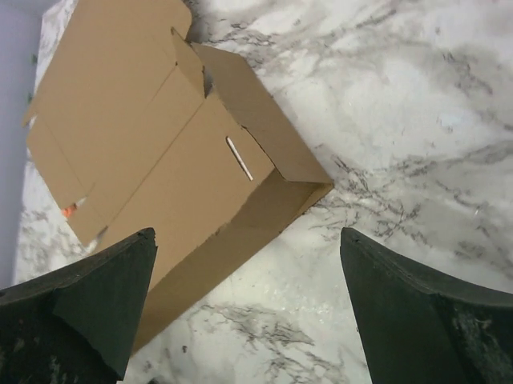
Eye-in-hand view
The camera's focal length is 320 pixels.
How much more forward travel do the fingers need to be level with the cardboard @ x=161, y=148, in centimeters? 22.8 centimeters
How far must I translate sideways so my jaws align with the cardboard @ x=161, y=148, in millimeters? left 119 millimeters
